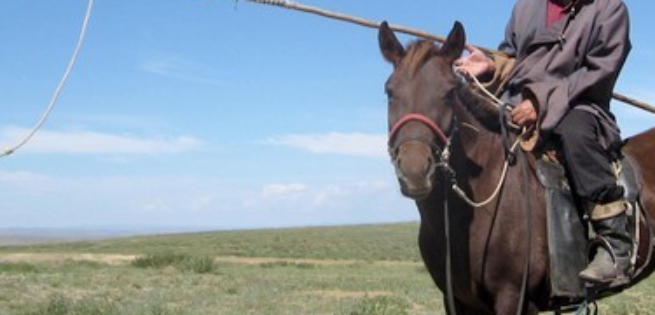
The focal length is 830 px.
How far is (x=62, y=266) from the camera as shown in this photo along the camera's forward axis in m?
33.4

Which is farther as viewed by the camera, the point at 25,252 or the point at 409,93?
the point at 25,252

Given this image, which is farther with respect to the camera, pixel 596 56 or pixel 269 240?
pixel 269 240

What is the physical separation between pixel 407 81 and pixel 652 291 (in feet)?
59.9

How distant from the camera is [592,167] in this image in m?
4.89

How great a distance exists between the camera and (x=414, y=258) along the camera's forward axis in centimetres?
5102

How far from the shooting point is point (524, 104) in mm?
4963

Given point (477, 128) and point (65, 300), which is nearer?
point (477, 128)

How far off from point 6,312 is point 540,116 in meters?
12.8

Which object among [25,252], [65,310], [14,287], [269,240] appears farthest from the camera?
[269,240]

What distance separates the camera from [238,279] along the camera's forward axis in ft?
86.6

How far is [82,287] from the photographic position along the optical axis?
20.9 metres

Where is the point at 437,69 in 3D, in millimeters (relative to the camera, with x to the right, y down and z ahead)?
(601, -479, 4509)

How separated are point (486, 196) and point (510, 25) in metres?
1.42

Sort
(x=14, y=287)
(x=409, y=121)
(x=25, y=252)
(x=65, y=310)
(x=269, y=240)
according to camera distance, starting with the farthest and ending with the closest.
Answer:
(x=269, y=240), (x=25, y=252), (x=14, y=287), (x=65, y=310), (x=409, y=121)

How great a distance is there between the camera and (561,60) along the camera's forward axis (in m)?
5.05

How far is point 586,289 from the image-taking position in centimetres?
485

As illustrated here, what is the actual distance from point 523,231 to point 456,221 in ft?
1.32

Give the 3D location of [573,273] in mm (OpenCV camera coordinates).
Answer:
(1465, 689, 4803)

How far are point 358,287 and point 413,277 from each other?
6.69 metres

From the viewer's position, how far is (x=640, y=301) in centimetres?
1690

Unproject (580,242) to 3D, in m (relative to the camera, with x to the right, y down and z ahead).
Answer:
(1.53, 0.51, 4.90)

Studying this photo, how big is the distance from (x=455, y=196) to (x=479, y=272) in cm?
46
